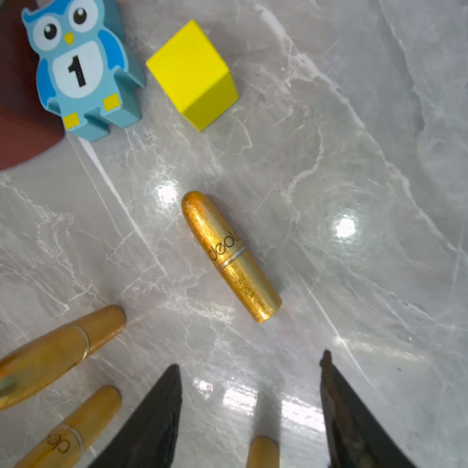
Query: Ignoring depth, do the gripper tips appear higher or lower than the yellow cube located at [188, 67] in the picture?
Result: lower
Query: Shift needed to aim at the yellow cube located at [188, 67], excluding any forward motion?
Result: 3.1 cm left, 9.6 cm up
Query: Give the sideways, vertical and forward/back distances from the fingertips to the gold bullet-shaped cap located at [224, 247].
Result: 1.5 cm left, 2.0 cm up, 5.4 cm forward
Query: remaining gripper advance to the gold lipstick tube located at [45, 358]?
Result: 1.2 cm
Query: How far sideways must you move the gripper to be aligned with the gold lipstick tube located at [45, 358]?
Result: 8.7 cm left
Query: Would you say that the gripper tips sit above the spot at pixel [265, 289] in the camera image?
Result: no
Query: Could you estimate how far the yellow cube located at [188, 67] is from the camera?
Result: 12.3 cm
